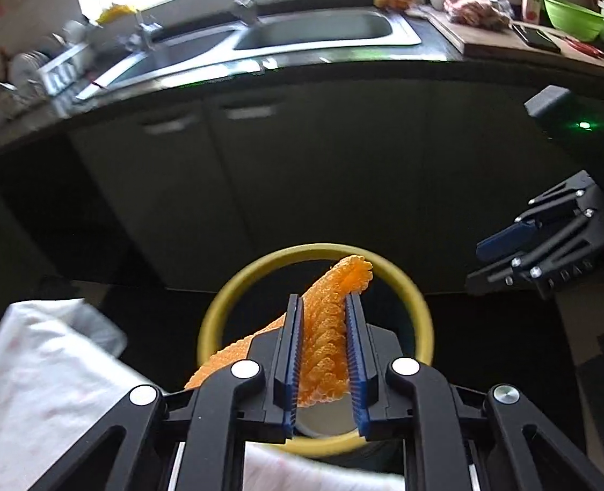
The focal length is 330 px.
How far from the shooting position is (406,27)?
22.54 inches

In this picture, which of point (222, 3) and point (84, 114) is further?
point (222, 3)

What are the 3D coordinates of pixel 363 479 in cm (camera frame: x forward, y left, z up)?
(19.2, -4.2, -17.0)

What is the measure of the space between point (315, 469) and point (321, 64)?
531 mm

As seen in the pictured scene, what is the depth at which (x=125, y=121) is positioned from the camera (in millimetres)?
590

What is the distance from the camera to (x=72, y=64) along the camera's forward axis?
841 mm

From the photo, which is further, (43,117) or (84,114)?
(43,117)

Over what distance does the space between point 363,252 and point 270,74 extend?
34.0 centimetres

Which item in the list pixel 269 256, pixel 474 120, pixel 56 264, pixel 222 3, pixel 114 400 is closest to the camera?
pixel 114 400

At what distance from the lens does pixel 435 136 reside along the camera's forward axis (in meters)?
0.551

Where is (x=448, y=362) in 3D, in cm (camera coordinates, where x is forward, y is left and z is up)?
(87.2, -42.8, -35.4)

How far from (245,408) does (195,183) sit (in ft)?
2.318

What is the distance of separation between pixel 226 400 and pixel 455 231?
783 mm

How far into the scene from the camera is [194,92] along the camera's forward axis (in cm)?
53.4

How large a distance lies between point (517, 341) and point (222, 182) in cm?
97.7

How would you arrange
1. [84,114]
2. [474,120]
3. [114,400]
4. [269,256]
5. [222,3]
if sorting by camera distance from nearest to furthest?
[114,400] < [269,256] < [474,120] < [84,114] < [222,3]

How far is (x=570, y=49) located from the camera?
1.361ft

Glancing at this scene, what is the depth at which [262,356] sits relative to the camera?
8.6cm

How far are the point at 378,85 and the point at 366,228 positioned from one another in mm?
354

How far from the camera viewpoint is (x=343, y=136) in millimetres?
580

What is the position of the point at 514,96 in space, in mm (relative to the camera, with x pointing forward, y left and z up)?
(452, -375, 260)

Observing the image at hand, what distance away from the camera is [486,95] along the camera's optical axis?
465mm

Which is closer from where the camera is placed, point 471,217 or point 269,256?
point 269,256
